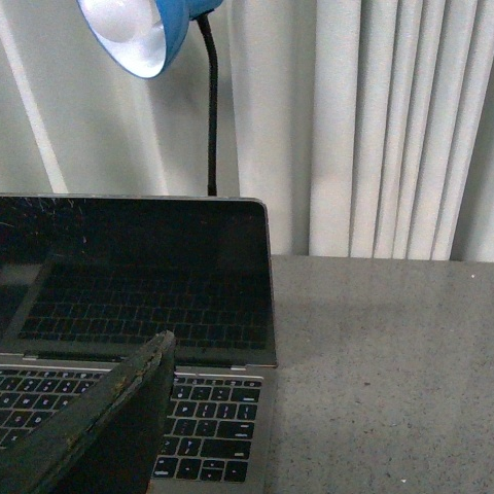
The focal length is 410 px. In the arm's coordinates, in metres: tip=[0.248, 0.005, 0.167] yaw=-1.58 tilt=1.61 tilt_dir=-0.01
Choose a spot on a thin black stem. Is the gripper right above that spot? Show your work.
Thin black stem: at (212, 113)
Going straight down, the gripper lands: below the picture
Error right in the picture ≈ -0.115 m
Error up in the picture ≈ 0.403 m
Picture right, in the arm's axes = (cos(yaw), sin(yaw)) = (cos(-1.58), sin(-1.58)) = (-0.009, -1.000)
Picture up, in the arm's axes = (-sin(yaw), cos(yaw)) = (1.000, -0.009)
Move = error right × picture right + error up × picture up = -0.115 × (-0.009, -1.000) + 0.403 × (1.000, -0.009) = (0.404, 0.111) m
New position = tip + move = (0.248, 0.005) + (0.404, 0.111) = (0.652, 0.116) m
Length of the move = √(0.404² + 0.111²) = 0.419 m
Lined up (within 0.02 m)? 0.419 ≥ 0.02, so no
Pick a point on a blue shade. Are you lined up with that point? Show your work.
Blue shade: at (147, 32)
Going straight down, the gripper lands: below the picture
Error right in the picture ≈ -0.143 m
Error up in the picture ≈ 0.313 m
Picture right, in the arm's axes = (cos(yaw), sin(yaw)) = (cos(-1.58), sin(-1.58)) = (-0.009, -1.000)
Picture up, in the arm's axes = (-sin(yaw), cos(yaw)) = (1.000, -0.009)
Move = error right × picture right + error up × picture up = -0.143 × (-0.009, -1.000) + 0.313 × (1.000, -0.009) = (0.314, 0.140) m
New position = tip + move = (0.248, 0.005) + (0.314, 0.140) = (0.562, 0.145) m
Length of the move = √(0.314² + 0.140²) = 0.344 m
Lined up (within 0.02 m)? 0.344 ≥ 0.02, so no
